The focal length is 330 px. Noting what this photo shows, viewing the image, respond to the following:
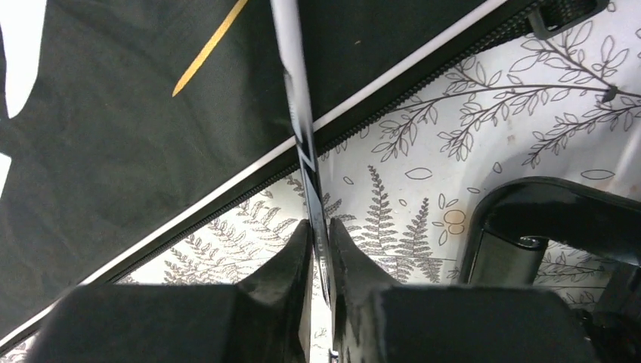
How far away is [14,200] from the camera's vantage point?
15.3cm

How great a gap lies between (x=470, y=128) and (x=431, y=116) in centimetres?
1.5

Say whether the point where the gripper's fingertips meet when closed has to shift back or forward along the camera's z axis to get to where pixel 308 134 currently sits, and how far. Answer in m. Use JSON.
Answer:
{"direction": "back", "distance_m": 0.035}

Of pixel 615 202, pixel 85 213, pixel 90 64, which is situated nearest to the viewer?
pixel 615 202

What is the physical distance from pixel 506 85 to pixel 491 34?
2.6 centimetres

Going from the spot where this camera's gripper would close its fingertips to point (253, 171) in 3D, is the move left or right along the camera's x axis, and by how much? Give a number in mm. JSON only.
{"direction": "left", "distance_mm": 28}

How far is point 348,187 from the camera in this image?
143 mm

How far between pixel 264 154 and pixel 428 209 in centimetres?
7.4

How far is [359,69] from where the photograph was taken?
0.348 ft

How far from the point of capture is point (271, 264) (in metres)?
0.09

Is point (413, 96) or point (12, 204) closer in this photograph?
point (413, 96)

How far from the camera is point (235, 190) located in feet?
0.46

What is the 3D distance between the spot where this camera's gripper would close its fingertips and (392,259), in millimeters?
40

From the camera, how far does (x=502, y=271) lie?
0.424 feet

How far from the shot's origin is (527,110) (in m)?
0.12

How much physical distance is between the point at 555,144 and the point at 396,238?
0.07 meters

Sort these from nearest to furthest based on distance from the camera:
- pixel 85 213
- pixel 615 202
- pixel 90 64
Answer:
pixel 615 202, pixel 90 64, pixel 85 213

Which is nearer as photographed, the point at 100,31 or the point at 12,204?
the point at 100,31

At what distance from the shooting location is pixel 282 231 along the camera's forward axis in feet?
0.53

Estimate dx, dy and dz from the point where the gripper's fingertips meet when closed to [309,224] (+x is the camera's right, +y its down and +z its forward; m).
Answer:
(-0.005, -0.002, -0.016)

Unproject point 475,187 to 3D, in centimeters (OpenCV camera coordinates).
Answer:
(6.3, 0.1, 13.4)

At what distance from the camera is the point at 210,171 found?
0.14 m

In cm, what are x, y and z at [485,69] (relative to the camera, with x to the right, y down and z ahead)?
(5.6, -4.0, 11.3)

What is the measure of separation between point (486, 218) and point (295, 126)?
8.0cm

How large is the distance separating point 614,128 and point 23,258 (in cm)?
27.4

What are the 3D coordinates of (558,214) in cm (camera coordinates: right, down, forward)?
(7.8, 1.0, 10.7)

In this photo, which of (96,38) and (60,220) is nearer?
(96,38)
